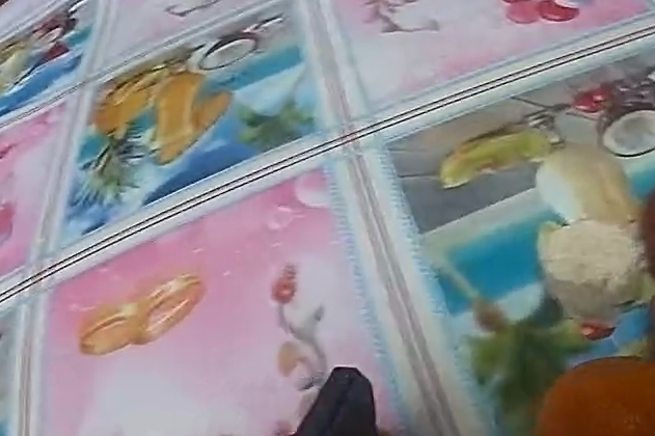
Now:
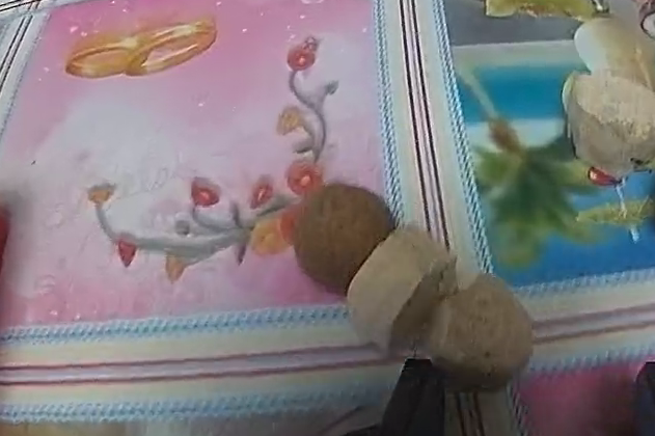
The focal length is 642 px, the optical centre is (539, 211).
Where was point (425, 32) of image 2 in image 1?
[391, 227]
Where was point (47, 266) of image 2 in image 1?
out of view
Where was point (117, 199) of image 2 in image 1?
out of view
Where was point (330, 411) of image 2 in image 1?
out of view
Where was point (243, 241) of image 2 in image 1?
out of view
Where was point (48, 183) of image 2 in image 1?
out of view
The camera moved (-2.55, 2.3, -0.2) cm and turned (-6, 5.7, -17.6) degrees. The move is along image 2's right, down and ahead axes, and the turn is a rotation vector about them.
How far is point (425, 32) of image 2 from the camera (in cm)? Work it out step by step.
Same point in image 1: (391, 227)
Lens distortion: too large to triangulate
Depth ≈ 19.0 cm
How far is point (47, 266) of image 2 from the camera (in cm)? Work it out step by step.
Same point in image 1: out of view, so can't triangulate
Depth ≈ 12.5 cm
